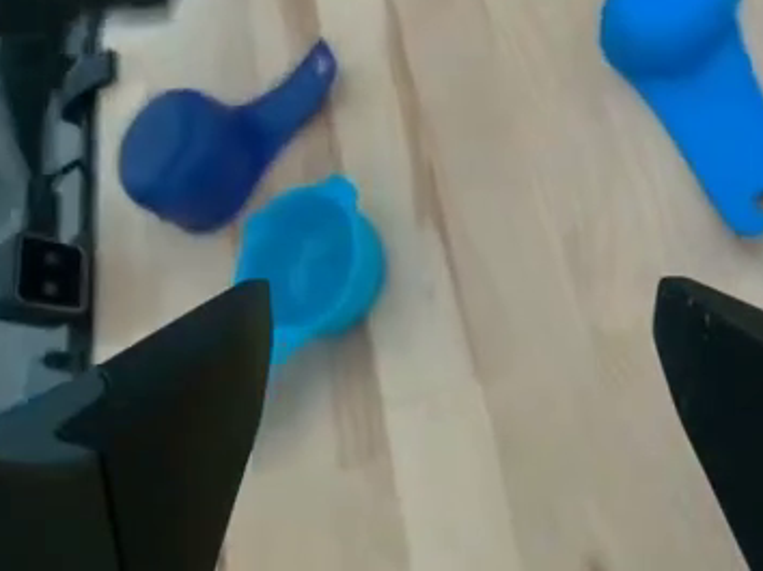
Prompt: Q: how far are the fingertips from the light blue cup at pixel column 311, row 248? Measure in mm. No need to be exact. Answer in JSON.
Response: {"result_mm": 216}

